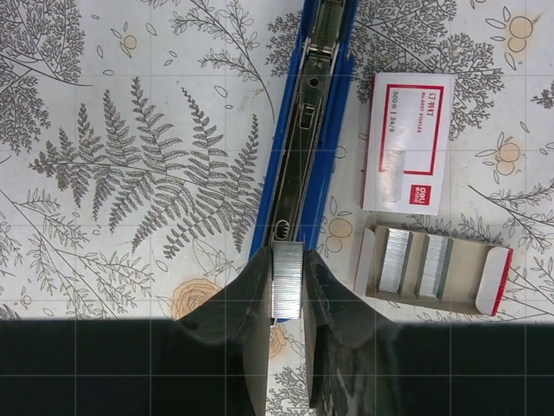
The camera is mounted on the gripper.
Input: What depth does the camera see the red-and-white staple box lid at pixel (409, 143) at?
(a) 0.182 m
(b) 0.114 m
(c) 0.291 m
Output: (a)
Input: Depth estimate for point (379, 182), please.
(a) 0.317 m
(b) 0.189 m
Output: (b)
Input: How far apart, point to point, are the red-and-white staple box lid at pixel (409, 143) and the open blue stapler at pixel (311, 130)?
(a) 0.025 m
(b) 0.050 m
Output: (b)
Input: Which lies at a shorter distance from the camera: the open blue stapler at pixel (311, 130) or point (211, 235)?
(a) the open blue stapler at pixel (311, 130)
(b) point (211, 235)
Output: (a)
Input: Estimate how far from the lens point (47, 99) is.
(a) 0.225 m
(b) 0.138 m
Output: (a)
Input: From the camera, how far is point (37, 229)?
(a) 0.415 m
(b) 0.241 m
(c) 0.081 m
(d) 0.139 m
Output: (b)
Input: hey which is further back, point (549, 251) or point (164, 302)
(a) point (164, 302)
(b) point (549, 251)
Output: (a)
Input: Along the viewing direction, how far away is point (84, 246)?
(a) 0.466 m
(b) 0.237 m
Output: (b)
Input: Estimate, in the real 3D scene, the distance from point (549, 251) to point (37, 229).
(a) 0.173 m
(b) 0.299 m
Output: (b)
